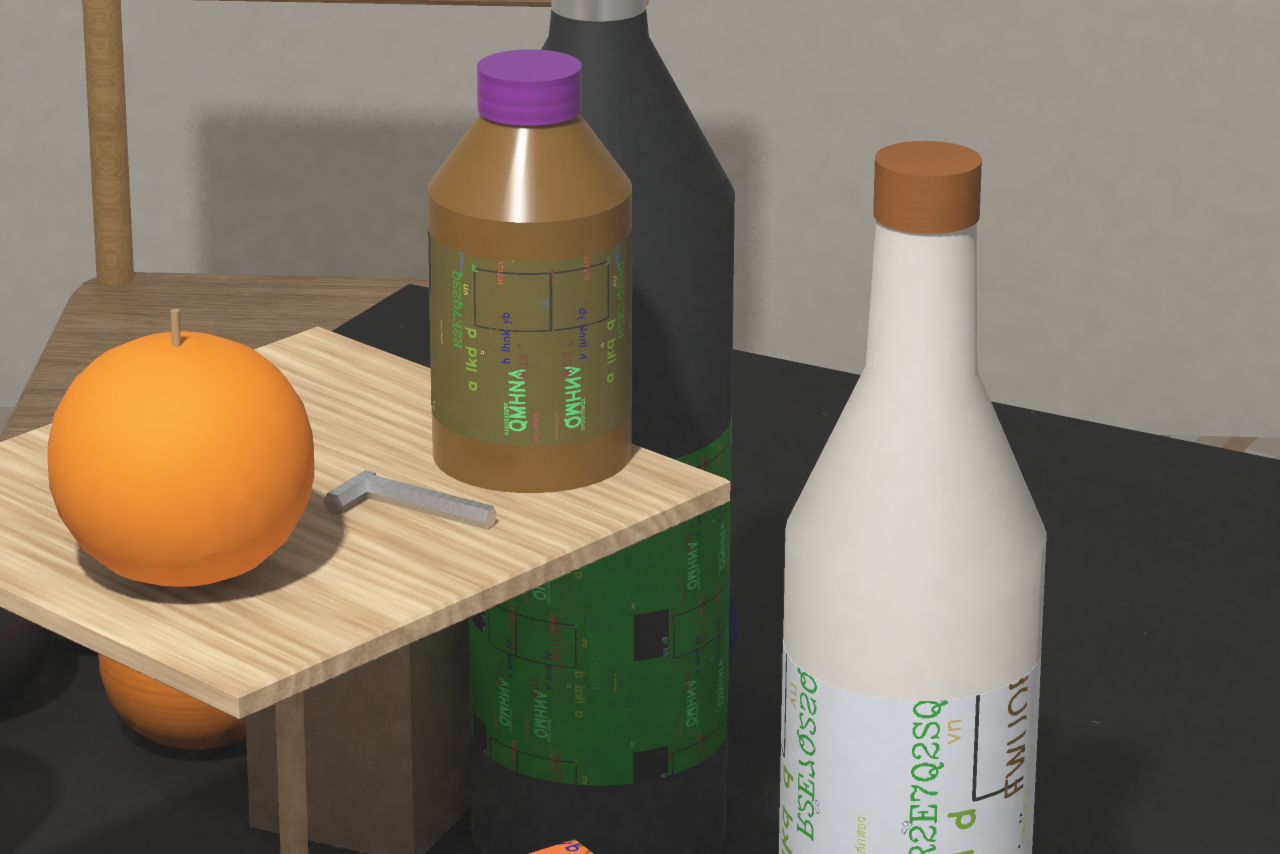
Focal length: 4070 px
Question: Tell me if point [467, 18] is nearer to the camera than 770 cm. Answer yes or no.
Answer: yes

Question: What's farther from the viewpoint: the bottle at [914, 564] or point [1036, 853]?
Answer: point [1036, 853]

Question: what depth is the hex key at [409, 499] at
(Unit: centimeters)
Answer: approx. 117 cm

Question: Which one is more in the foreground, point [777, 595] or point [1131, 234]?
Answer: point [777, 595]

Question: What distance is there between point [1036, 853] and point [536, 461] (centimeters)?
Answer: approx. 30 cm

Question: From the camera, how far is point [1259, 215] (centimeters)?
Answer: approx. 387 cm

